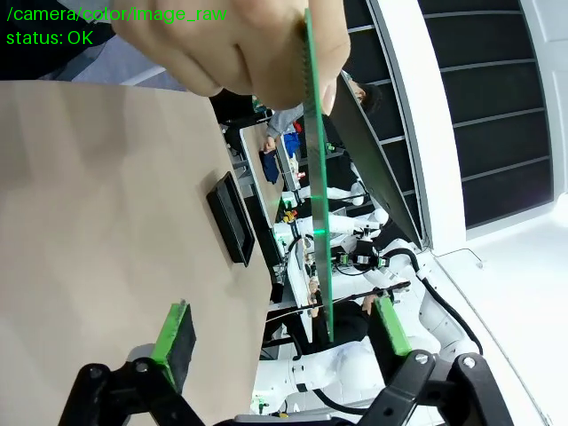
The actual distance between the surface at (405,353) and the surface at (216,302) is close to 47cm.
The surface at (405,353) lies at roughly 10cm from the camera.
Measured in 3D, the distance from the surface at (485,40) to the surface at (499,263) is 351cm.
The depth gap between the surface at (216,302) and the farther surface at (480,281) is 318cm.
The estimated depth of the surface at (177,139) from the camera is 54cm.
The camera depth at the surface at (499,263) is 391cm.
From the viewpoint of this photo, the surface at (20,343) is 16cm away.
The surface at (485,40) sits 386cm from the camera.
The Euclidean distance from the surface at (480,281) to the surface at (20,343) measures 462cm.
